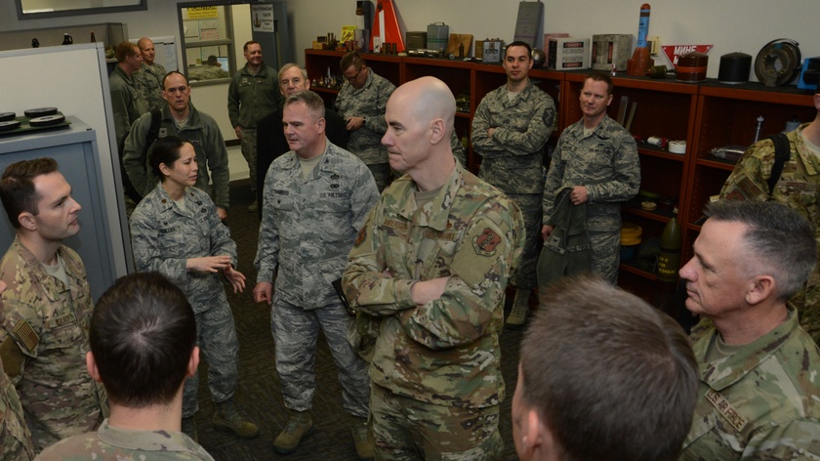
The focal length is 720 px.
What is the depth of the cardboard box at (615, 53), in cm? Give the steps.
Opposite edges: (591, 53), (632, 53)
True span ≈ 25.5 cm
Span in the image = 632 - 591 = 41 px
Depth = focal length · true span / span in the image = 720 · 25.5 / 41 = 447.8 cm
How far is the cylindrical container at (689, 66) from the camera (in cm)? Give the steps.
Opposite edges: (675, 66), (707, 66)
True span ≈ 17.7 cm
Span in the image = 707 - 675 = 32 px
Depth = focal length · true span / span in the image = 720 · 17.7 / 32 = 398.2 cm
